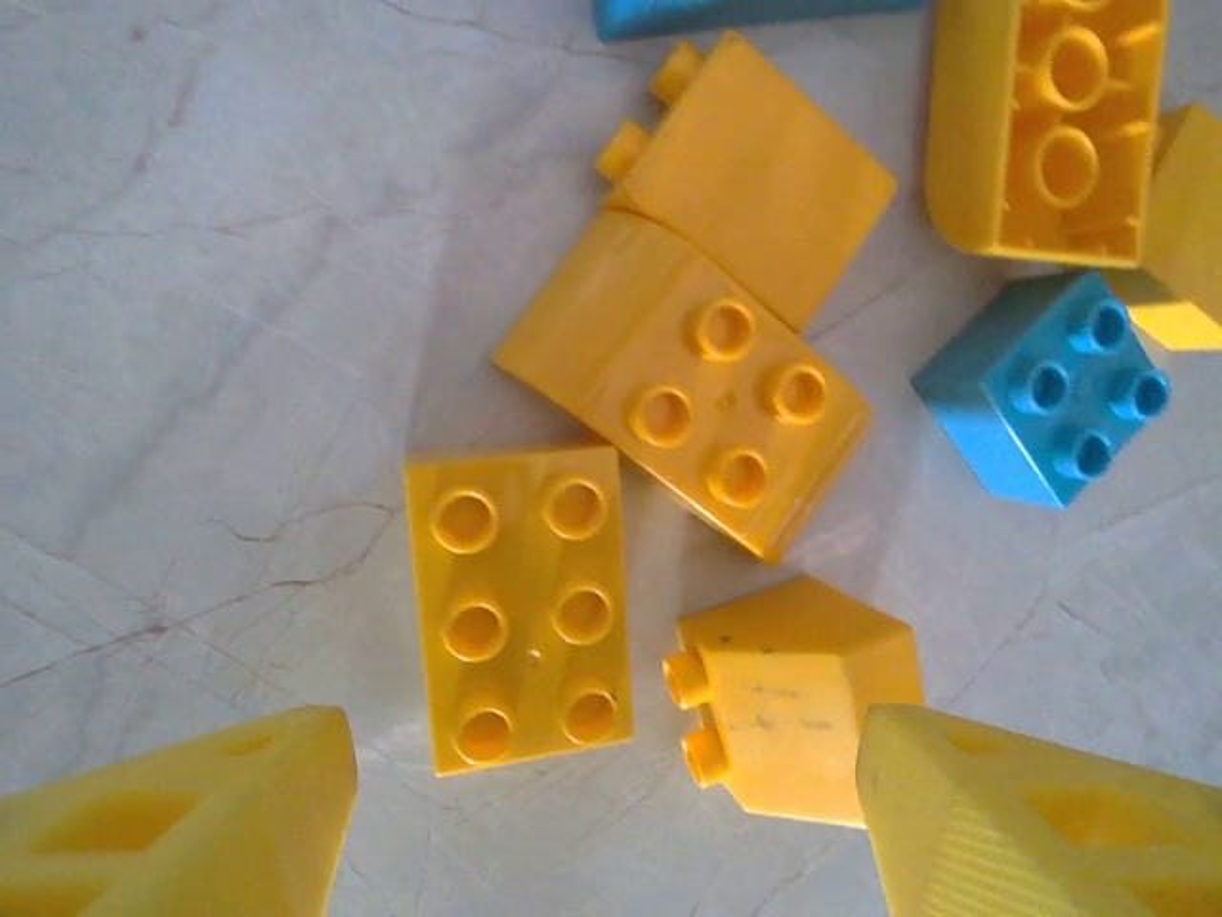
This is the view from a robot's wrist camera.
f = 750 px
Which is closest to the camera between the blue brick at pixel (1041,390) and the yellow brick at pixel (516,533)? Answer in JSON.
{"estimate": "yellow brick"}
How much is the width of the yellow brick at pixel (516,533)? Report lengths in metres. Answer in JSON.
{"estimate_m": 0.030}
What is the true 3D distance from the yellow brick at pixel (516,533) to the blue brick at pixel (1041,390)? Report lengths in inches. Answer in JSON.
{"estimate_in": 3.8}
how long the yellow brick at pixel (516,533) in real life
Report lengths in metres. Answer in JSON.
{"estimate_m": 0.047}
